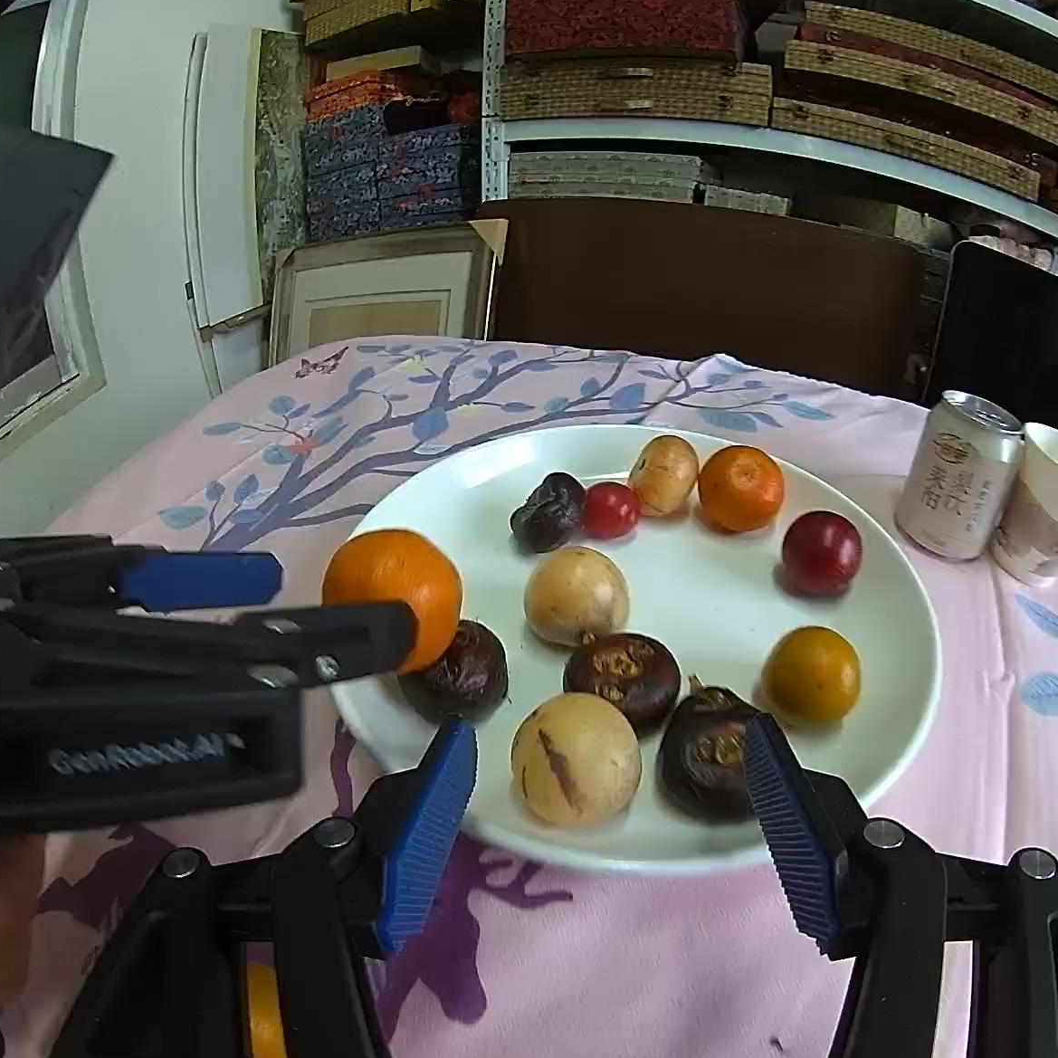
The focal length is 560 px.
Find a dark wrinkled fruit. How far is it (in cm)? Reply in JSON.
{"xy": [455, 673], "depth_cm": 18.4}
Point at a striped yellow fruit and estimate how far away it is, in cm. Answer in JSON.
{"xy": [574, 756], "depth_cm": 14.8}
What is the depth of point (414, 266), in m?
1.01
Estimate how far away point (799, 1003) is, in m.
0.13
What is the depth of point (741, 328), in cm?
96.2
